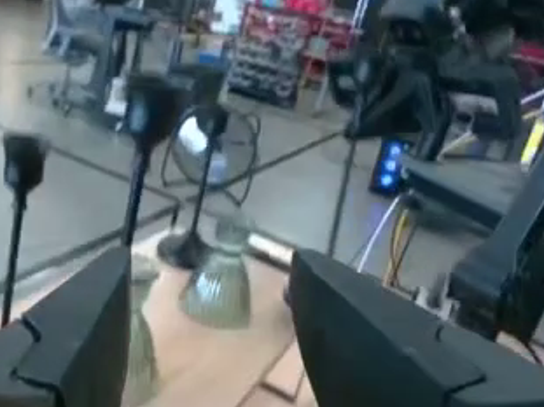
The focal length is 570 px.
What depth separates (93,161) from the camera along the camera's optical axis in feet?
9.544

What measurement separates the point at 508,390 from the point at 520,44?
0.502 metres

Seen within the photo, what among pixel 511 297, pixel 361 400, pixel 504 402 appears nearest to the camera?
pixel 504 402

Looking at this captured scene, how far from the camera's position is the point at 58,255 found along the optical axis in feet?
6.902

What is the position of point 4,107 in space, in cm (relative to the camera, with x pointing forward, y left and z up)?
(324.0, 164.4, 59.2)

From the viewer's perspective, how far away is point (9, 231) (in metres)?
2.159

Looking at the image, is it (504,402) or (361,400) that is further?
(361,400)

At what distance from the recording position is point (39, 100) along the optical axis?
11.483 ft

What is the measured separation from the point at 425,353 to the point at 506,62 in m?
0.478

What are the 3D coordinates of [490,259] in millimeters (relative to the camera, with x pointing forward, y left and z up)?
(828, -284, -73)

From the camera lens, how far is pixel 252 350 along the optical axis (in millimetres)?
431

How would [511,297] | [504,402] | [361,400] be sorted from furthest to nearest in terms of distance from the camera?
1. [511,297]
2. [361,400]
3. [504,402]

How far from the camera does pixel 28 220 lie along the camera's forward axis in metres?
2.254

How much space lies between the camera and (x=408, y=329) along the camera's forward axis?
3.04 inches

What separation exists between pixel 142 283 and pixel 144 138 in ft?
0.513

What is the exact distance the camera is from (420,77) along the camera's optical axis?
48.8 cm

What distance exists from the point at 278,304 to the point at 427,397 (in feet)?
1.405

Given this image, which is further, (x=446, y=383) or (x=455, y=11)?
(x=455, y=11)

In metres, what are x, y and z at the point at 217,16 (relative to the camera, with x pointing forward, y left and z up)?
(4.146, 0.406, 1.391)

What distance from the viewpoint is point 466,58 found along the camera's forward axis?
0.495 meters

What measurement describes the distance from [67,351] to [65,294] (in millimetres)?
17

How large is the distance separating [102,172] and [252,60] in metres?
1.807
